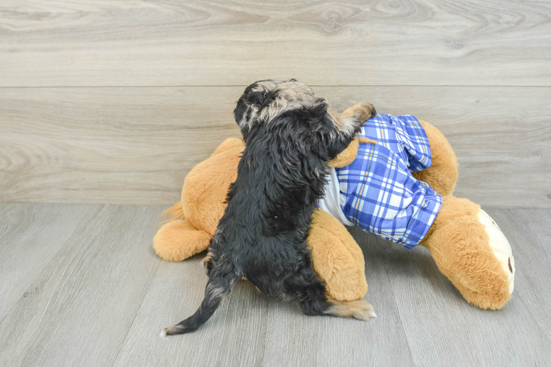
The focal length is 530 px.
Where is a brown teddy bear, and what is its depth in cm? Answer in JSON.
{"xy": [330, 238], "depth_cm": 64.0}
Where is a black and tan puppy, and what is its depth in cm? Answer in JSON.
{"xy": [276, 200], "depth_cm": 60.6}
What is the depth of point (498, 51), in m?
0.76
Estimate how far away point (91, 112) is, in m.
0.85
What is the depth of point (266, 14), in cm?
76.4
